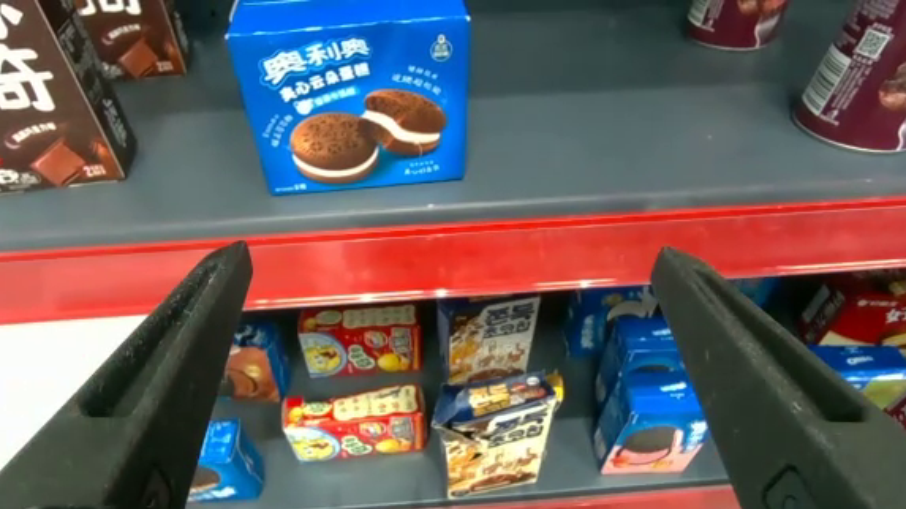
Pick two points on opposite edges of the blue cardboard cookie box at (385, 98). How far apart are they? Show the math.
Physical size ≈ 10.8 cm
Endpoints: (244, 98), (467, 98)
Size in the image = 467 − 244 = 223 px
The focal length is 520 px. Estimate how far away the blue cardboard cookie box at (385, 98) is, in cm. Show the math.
Depth = focal length × physical size / size in the image = 520 × 10.8 / 223 = 25.2 cm
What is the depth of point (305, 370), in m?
0.66
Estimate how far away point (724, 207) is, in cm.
27.9
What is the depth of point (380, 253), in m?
0.27
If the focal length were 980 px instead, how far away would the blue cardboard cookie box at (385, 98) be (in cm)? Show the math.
Depth = focal length × physical size / size in the image = 980 × 10.8 / 223 = 47.5 cm
